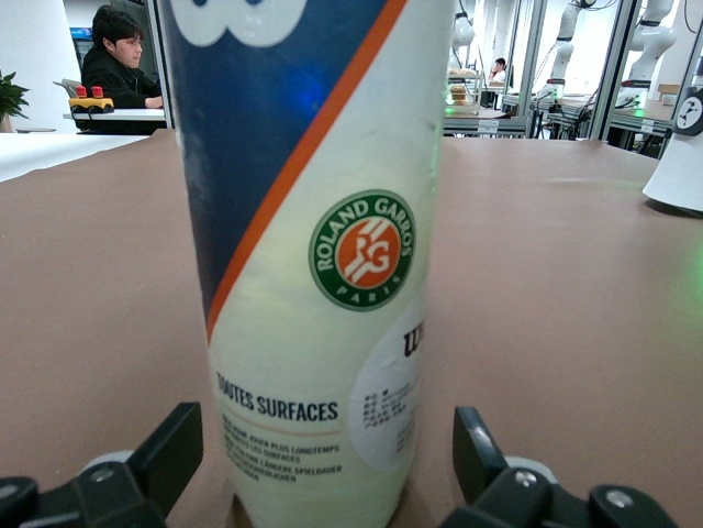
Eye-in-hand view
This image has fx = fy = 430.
Pixel 684,251 from pixel 64,171, distance, in inches?
=> 34.7 inches
Pixel 101,169 from pixel 148,252, distance, in inches?
=> 16.5 inches
Pixel 513,450 from pixel 265,301, distance, in inches?
=> 6.1 inches
I'd like the distance from the camera to pixel 37,199. Give it in inches.
=> 21.8 inches
Tell me: pixel 684,251 or pixel 101,169, which is nearer the camera?
=> pixel 684,251
Does pixel 513,450 appear closer to the camera than pixel 148,252 in this picture?
=> yes
